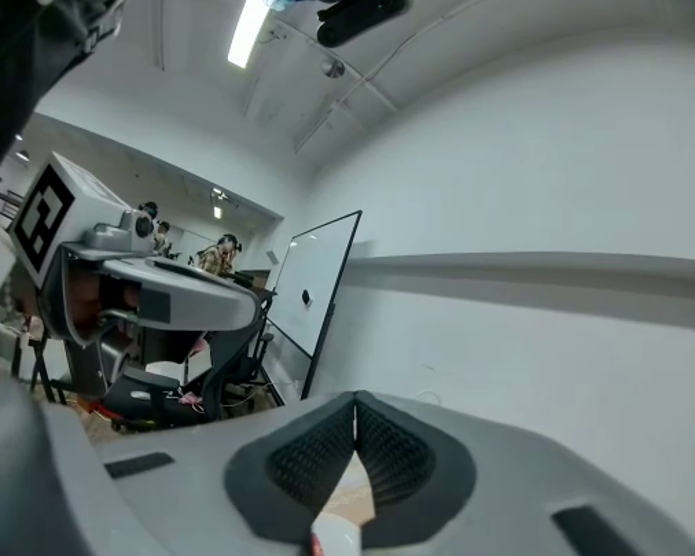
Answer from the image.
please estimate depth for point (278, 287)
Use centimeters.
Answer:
212.0 cm
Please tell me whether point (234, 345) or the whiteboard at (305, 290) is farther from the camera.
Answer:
the whiteboard at (305, 290)
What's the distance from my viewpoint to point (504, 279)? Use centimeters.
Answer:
71.2 cm
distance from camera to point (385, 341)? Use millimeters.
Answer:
1144 mm
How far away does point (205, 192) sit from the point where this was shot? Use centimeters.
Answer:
513.9 cm
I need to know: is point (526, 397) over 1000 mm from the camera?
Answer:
nope
